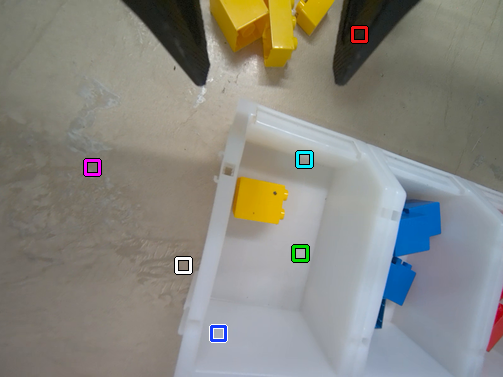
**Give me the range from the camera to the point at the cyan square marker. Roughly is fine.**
From the lens, the point at the cyan square marker is about 21 centimetres away.

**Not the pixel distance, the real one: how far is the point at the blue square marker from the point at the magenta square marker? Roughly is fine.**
The point at the magenta square marker lies at a distance from the point at the blue square marker of about 16 centimetres.

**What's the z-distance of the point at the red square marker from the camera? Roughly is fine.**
The point at the red square marker sits 7 centimetres from the camera.

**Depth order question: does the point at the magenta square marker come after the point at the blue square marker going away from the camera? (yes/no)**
Yes.

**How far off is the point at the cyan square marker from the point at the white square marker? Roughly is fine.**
A straight line from the point at the white square marker to the point at the cyan square marker would be 15 centimetres long.

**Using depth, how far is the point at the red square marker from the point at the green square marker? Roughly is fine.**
The estimated distance from the point at the green square marker to the point at the red square marker is 19 centimetres.

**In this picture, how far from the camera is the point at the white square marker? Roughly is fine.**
The distance between the lens and the point at the white square marker is 20 centimetres.

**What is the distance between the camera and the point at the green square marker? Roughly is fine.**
The camera is separated from the point at the green square marker by 22 centimetres.

